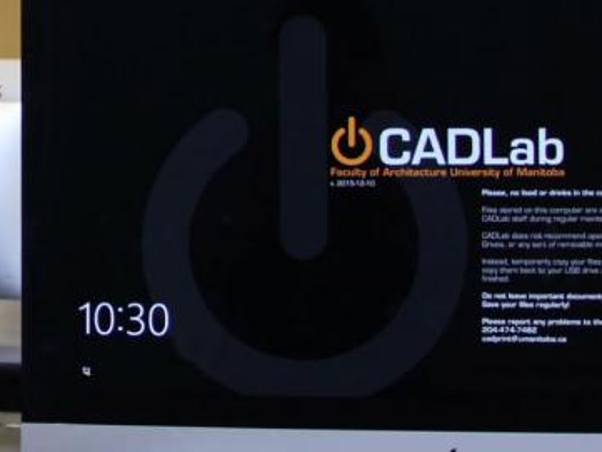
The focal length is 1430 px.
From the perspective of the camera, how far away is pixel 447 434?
1121mm

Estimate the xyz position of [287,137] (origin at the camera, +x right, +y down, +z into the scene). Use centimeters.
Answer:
(-1, -7, 112)

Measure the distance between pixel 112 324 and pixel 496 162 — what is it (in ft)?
1.06

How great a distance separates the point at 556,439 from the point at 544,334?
3.2 inches

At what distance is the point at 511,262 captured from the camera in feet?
3.67

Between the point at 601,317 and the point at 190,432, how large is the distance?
33 cm

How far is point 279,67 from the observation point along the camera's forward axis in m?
1.12

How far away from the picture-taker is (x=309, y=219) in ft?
3.69

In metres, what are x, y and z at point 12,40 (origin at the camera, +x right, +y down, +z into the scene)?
(-1.91, -1.23, 9.39)

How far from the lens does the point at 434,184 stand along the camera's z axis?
1115 mm

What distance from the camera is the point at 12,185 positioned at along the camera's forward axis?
2.45m

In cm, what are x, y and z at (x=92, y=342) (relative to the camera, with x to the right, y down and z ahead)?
(-17, 9, 113)

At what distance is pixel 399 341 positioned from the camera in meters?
1.12

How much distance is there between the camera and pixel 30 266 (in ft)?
3.69

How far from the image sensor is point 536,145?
44.0 inches

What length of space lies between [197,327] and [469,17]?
32 cm
